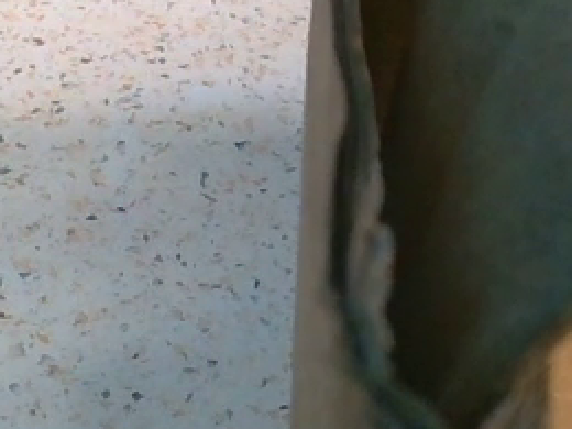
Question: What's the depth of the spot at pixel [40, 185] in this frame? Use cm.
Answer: 24.8

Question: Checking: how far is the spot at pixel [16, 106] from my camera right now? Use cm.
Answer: 26.8

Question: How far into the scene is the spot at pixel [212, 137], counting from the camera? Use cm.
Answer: 26.7

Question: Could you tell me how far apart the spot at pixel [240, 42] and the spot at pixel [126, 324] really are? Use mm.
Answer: 119

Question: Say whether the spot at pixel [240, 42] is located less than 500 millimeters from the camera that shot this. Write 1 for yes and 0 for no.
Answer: 1

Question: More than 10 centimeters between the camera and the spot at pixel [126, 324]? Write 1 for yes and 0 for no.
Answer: 1

